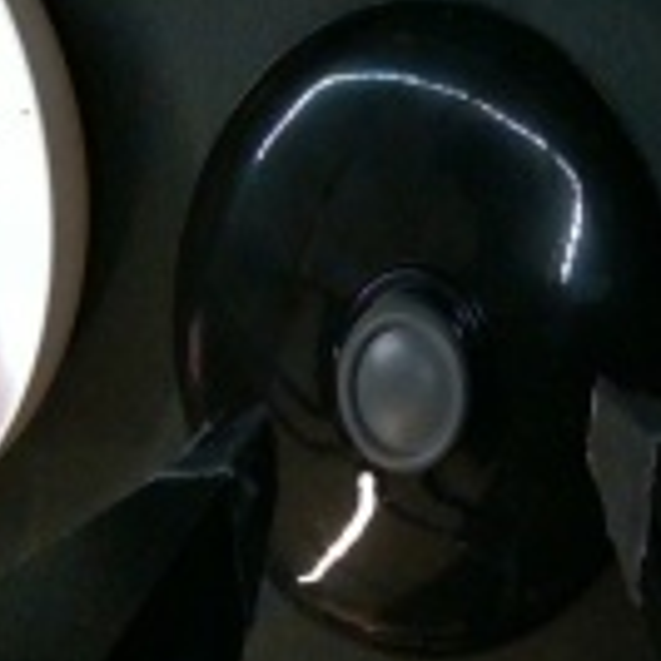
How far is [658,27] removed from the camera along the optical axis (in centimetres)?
15.7

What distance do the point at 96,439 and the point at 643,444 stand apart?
0.14 metres

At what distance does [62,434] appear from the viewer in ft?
0.68

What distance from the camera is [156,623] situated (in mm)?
88

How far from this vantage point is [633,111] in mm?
160

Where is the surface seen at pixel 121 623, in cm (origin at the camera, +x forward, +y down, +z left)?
(8.2, 2.3, 2.1)

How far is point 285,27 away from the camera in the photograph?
0.18 m

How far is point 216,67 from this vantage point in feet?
0.60

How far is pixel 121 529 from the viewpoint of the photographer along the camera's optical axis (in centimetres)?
10.1

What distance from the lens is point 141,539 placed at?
9.8 cm

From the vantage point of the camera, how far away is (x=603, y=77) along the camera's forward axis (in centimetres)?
16.0

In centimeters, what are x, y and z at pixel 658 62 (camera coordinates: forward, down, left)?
(15.8, -4.2, -6.8)

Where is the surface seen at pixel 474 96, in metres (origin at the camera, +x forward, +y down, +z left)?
(0.155, -0.035, -0.029)

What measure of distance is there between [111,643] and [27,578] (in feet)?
0.06
